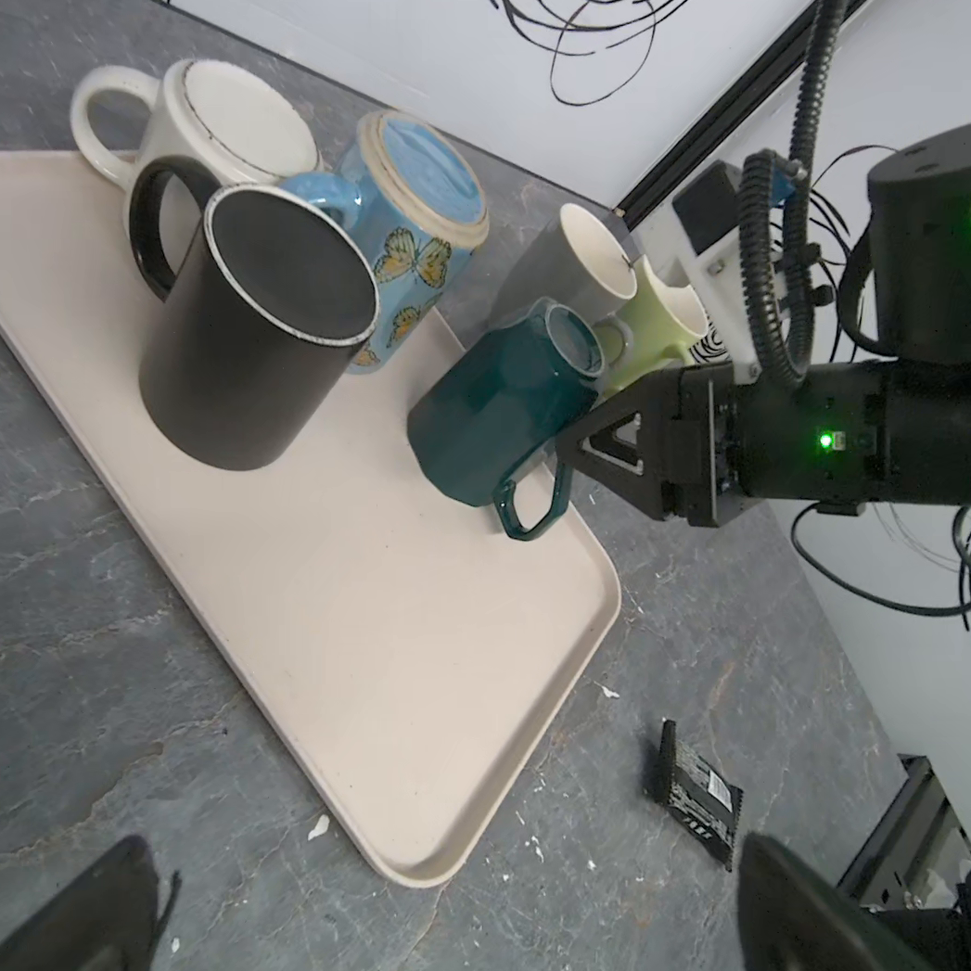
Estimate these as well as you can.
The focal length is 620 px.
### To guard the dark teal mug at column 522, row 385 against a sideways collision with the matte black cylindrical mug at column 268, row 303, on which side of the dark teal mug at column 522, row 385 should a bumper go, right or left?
Left

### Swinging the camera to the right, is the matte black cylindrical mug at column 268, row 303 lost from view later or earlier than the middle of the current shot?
Earlier

